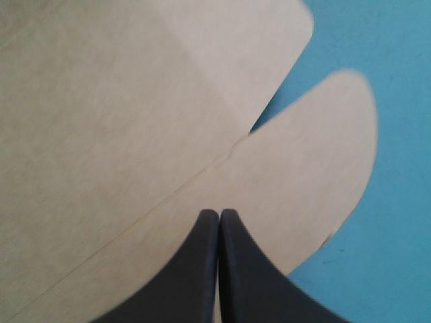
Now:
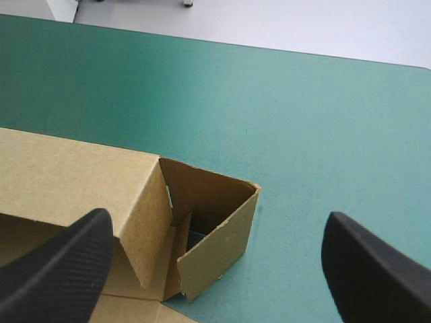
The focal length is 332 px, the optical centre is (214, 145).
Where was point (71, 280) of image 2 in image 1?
on the gripper
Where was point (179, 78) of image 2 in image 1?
out of view
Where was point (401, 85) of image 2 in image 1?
out of view
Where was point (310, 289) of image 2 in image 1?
[352, 126]
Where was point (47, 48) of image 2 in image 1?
out of view
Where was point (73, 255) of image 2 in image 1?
on the gripper
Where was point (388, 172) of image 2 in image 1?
out of view
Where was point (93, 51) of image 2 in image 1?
out of view
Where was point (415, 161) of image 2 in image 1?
out of view
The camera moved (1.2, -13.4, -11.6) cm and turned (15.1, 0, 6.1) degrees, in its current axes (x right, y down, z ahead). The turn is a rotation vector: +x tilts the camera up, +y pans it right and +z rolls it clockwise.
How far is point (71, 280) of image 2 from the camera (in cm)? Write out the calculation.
Match in image 1: it moves with the camera, so can't triangulate
Depth by eye ≈ 9.1 cm
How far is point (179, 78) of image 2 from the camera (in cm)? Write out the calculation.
Match in image 1: out of view, so can't triangulate
Depth by eye ≈ 63.8 cm
